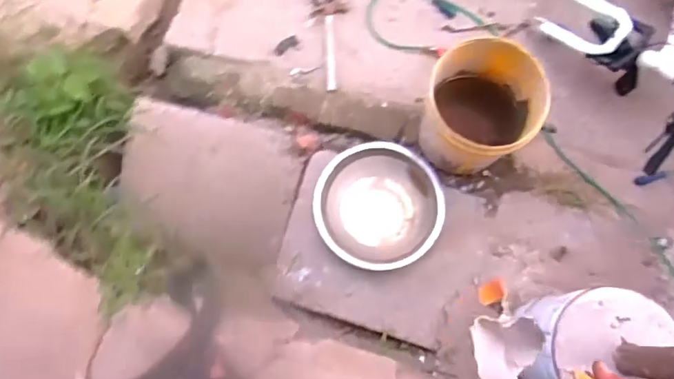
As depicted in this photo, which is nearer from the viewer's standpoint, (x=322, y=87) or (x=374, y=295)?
(x=374, y=295)

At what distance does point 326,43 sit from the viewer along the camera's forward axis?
1.793 metres

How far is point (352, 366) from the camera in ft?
4.434

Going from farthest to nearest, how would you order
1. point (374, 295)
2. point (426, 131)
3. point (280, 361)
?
1. point (426, 131)
2. point (374, 295)
3. point (280, 361)

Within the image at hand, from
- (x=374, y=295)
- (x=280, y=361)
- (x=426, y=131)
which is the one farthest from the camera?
(x=426, y=131)

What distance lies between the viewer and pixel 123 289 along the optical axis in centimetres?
151.4

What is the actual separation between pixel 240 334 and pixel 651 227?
1.298 meters

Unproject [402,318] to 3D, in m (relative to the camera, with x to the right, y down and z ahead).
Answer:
(0.199, 0.391, 1.557)

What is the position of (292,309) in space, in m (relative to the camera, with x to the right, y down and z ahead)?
(-0.139, 0.376, 1.608)

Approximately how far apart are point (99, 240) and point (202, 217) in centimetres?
34.7

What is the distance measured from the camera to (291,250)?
159.8 cm

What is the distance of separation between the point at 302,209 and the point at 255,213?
9.11 inches

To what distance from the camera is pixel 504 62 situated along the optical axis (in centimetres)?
145.8

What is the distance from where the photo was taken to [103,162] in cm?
173.5

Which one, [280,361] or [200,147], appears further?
[200,147]

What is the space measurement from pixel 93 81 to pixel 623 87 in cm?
176.2

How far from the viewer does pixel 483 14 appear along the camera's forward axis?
1.835m

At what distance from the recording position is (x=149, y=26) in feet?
6.259

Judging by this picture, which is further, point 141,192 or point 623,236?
point 141,192

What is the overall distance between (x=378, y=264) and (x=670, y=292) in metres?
0.854

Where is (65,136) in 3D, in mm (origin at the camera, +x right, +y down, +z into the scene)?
(-878, -170, 1661)

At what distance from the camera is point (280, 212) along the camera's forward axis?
1737 mm

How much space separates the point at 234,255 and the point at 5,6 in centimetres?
121.8
